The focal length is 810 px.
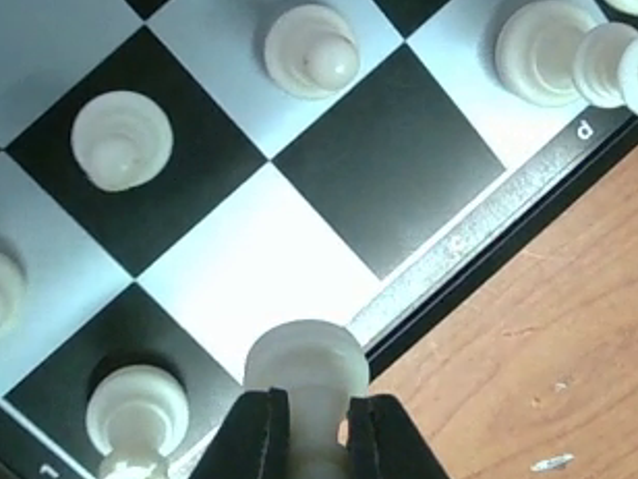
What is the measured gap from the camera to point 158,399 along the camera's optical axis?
0.473 feet

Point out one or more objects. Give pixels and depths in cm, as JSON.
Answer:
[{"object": "white rook", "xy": [137, 426], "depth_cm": 13.9}]

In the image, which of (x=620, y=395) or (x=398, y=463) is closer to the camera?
(x=398, y=463)

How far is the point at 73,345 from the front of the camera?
145 mm

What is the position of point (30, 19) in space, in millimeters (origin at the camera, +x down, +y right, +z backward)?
(-35, -47, -127)

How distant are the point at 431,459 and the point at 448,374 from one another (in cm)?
10.6

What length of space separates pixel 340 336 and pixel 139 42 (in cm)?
6.1

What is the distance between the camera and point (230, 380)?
0.502ft

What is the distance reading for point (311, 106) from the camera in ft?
0.46

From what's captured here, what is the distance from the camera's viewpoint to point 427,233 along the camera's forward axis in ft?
0.50

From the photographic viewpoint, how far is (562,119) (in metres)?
0.15

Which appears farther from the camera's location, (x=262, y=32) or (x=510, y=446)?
(x=510, y=446)

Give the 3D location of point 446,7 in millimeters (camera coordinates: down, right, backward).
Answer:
(-41, 22, -139)

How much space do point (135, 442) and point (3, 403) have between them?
2.9 centimetres

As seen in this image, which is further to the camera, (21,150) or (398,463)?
(21,150)

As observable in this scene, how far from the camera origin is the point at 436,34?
14.0 cm

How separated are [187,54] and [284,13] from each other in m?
0.02

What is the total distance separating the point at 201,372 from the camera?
0.15m
